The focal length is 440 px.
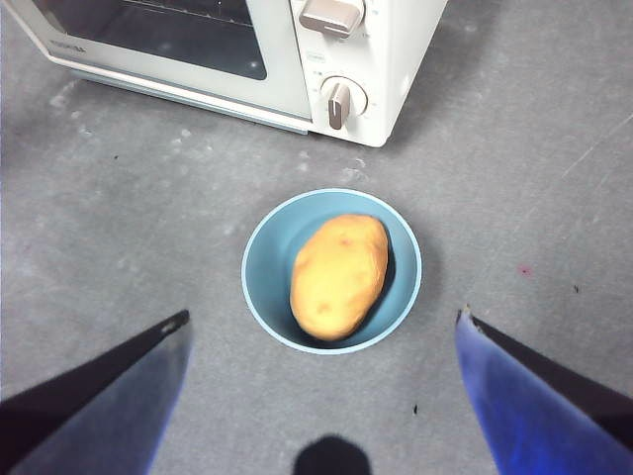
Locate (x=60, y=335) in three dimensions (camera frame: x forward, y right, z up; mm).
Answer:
(351, -206, -78)

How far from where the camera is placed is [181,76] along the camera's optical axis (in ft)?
1.310

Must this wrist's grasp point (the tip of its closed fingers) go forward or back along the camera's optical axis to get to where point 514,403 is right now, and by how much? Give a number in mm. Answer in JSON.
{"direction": "back", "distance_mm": 33}

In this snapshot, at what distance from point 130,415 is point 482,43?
47.1 centimetres

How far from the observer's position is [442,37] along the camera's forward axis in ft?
1.515

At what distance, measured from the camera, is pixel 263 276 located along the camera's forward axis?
0.320 meters

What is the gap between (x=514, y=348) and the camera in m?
0.106

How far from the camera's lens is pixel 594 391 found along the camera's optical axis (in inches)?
3.44

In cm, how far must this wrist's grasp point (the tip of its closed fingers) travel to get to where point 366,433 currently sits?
20.0

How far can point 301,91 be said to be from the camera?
353 mm

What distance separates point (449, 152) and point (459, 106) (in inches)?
2.15

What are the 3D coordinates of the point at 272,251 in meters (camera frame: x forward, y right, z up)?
(0.333, -0.039, -0.012)

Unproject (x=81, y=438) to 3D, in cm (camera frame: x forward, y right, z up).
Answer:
(8.0, -4.4, -3.6)

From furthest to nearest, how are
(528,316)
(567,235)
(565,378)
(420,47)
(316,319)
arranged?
(420,47)
(567,235)
(528,316)
(316,319)
(565,378)

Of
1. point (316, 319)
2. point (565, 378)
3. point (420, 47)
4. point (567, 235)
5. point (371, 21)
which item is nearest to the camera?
point (565, 378)

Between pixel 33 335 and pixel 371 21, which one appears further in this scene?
pixel 33 335

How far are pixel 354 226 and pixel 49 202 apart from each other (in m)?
0.290

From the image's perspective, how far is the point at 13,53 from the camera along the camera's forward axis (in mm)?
514

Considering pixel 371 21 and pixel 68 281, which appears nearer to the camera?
pixel 371 21

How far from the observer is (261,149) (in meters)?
0.418

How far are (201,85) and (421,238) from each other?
0.237m

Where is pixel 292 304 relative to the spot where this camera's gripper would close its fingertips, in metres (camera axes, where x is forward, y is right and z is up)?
(0.176, -0.022, -0.022)

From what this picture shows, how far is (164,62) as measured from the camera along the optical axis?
1.281 feet

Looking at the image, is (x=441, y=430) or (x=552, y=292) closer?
(x=441, y=430)

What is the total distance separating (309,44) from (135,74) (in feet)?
0.693

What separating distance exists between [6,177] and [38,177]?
0.033 metres

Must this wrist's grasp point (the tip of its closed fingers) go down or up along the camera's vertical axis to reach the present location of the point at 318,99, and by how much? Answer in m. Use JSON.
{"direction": "up", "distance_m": 0.132}
